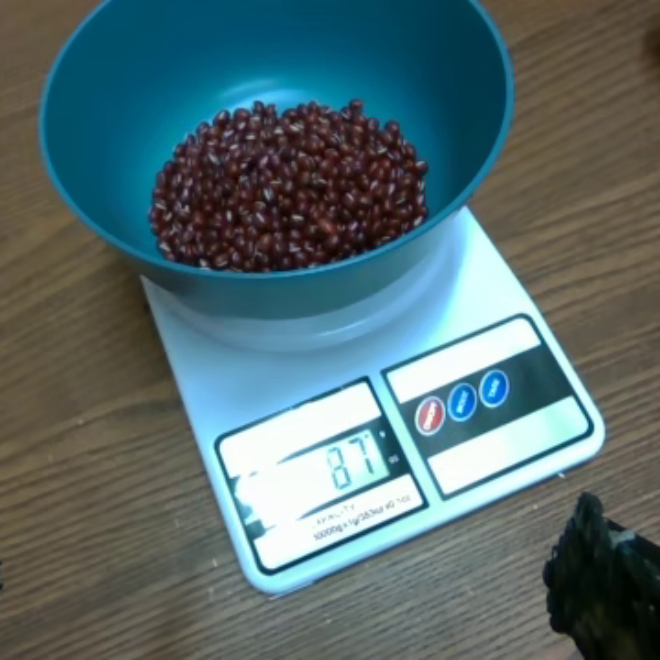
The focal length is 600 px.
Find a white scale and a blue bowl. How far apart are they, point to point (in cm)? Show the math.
White scale: pixel (385, 411), depth ≈ 23.7 cm
Blue bowl: pixel (165, 61), depth ≈ 26.4 cm
Difference across the image ≈ 17.8 cm
Depth difference = 26.4 − 23.7 = 2.7 cm
Distance = √(difference across the image² + depth difference²) = √(17.8² + 2.7²) = 18.0 cm
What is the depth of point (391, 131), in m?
0.259
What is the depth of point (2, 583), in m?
0.236
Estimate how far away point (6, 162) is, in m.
0.343
